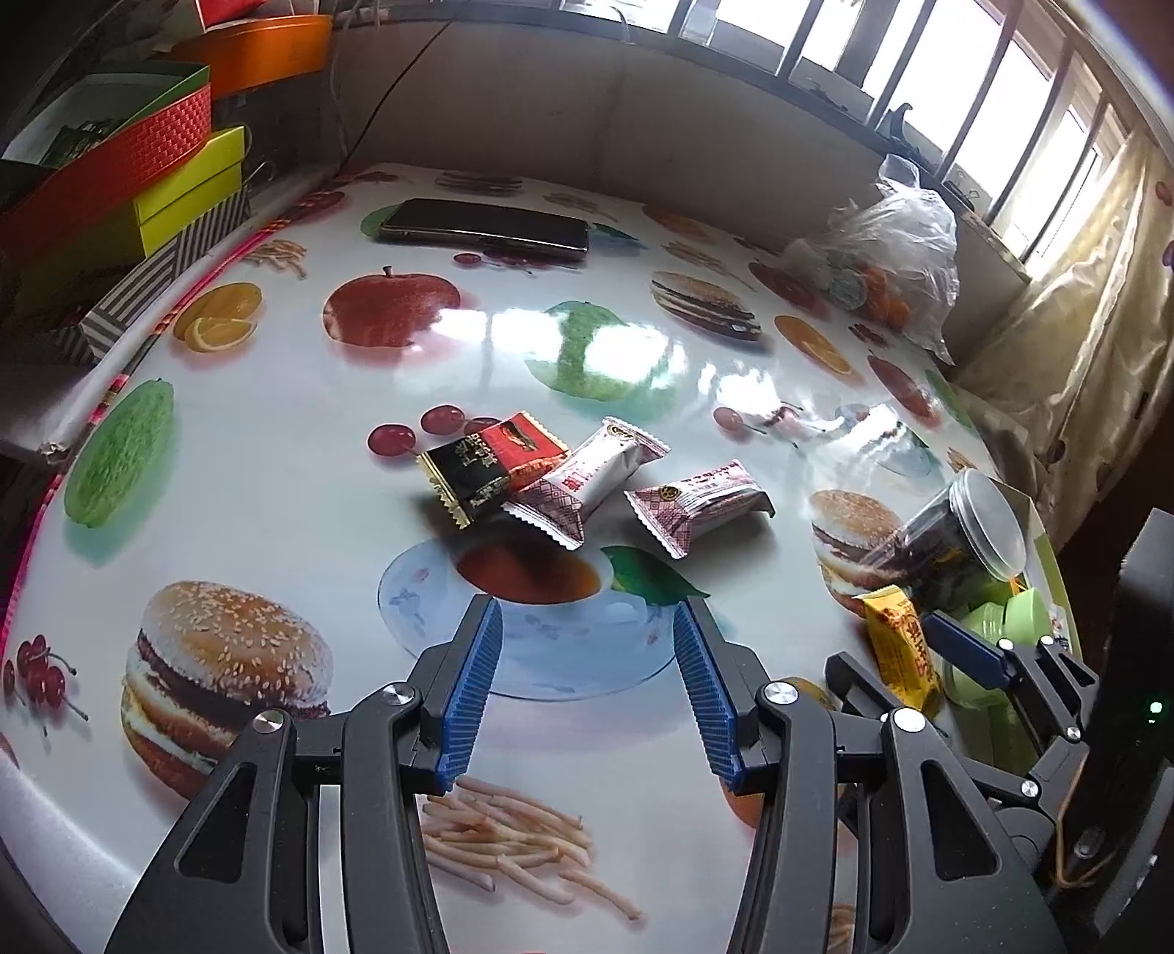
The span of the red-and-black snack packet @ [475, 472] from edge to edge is 2.7 cm.
